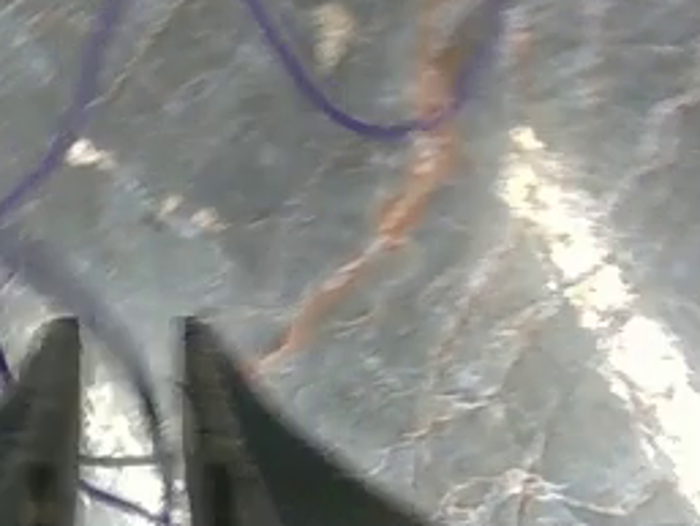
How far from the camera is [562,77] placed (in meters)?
0.178

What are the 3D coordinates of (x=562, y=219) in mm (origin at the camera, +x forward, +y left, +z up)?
(183, -34, 7)

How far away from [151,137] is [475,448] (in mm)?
77

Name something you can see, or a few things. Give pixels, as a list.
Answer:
- purple wire [276,39]

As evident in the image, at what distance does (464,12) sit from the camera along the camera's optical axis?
17.7 centimetres

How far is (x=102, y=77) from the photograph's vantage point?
0.595 ft

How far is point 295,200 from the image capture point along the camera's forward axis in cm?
18.4

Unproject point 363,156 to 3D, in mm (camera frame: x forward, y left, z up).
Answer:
(182, -2, 18)

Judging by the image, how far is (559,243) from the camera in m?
0.184

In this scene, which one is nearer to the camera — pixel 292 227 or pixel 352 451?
pixel 352 451

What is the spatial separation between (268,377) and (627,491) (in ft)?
0.304

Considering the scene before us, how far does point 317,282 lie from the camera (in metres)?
0.187

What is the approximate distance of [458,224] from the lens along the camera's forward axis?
0.603ft

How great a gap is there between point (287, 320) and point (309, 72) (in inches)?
1.70

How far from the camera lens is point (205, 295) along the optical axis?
188 mm

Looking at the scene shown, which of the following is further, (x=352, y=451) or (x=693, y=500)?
(x=693, y=500)
